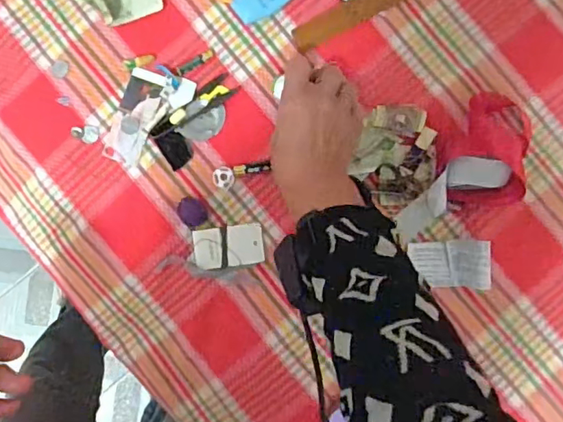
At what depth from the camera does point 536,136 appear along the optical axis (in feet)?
2.04

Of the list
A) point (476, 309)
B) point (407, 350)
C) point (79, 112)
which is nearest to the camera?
point (407, 350)

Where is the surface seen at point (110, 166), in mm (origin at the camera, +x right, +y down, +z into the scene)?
(-183, -48, 558)

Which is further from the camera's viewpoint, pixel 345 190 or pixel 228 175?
pixel 228 175

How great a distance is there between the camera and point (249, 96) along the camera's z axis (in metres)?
0.57

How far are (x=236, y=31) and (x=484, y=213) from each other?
32.7 centimetres

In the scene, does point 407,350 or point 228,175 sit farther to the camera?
point 228,175

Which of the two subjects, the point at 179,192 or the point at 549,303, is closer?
the point at 179,192

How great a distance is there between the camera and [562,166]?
623mm

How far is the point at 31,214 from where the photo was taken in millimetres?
577

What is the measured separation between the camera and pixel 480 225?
2.016 ft

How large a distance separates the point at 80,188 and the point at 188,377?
9.37 inches

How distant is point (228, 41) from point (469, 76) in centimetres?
26.3

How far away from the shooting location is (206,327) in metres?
0.59

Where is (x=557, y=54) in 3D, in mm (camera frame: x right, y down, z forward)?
(303, -176, 633)

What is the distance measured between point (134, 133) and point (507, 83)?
1.340 feet

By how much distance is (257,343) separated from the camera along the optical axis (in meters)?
0.59

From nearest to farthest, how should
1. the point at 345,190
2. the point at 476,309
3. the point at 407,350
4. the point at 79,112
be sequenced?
the point at 407,350, the point at 345,190, the point at 79,112, the point at 476,309

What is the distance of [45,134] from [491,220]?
48.2 centimetres

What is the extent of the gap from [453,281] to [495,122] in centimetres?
17.2

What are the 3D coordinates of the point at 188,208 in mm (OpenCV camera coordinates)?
(-100, -3, 566)

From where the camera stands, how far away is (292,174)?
0.49 meters

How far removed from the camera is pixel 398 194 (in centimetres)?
59.5
